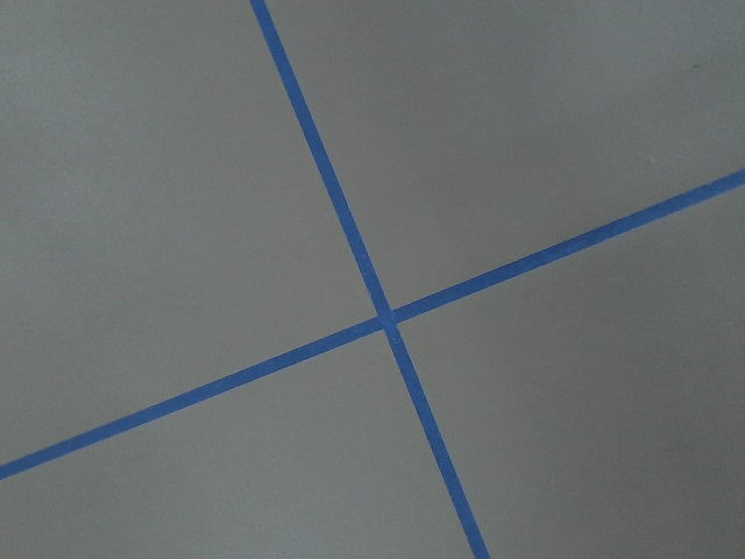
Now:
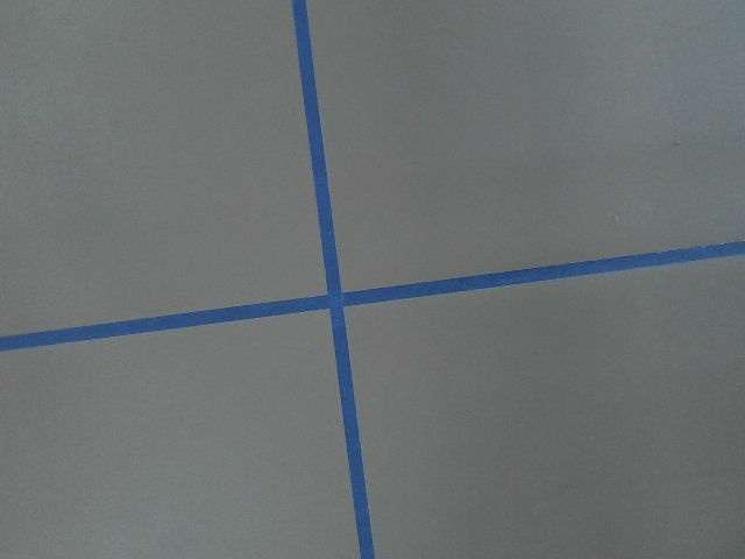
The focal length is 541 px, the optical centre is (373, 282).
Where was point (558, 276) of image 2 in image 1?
[606, 237]
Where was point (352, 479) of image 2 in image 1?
[449, 490]
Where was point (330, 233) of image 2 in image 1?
[364, 256]
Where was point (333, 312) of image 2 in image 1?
[388, 332]
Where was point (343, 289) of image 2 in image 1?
[392, 307]
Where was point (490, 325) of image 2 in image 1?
[549, 304]
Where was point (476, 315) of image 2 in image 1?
[532, 298]
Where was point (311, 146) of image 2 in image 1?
[324, 176]
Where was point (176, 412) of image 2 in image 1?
[265, 464]
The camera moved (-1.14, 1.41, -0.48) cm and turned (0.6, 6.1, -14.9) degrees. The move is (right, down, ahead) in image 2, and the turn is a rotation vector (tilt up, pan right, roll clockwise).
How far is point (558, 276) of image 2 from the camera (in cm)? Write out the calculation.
Match in image 1: (606, 237)
Lens distortion: small
Without the rotation = (606, 237) rotated by (-0.6, -6.1, 14.9) degrees = (544, 296)
Parallax in y = 296 - 276 = 20 px
Pixels from centre = 296 - 282 = 14 px
Depth = (focal length × move down - pixels from centre × move ahead) / parallax = (541 × 1.41 - 14 × (-0.48)) / 20 = (762.81 - (-6.72)) / 20 = 769.53 / 20 = 38.5 cm
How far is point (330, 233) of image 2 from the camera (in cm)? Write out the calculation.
Match in image 1: (364, 256)
Lens distortion: small
Without the rotation = (364, 256) rotated by (-0.6, -6.1, 14.9) degrees = (313, 253)
Parallax in y = 253 - 233 = 20 px
Pixels from centre = 253 - 282 = -29 px
Depth = (focal length × move down - pixels from centre × move ahead) / parallax = (541 × 1.41 - (-29) × (-0.48)) / 20 = (762.81 - 13.92) / 20 = 748.89 / 20 = 37.4 cm
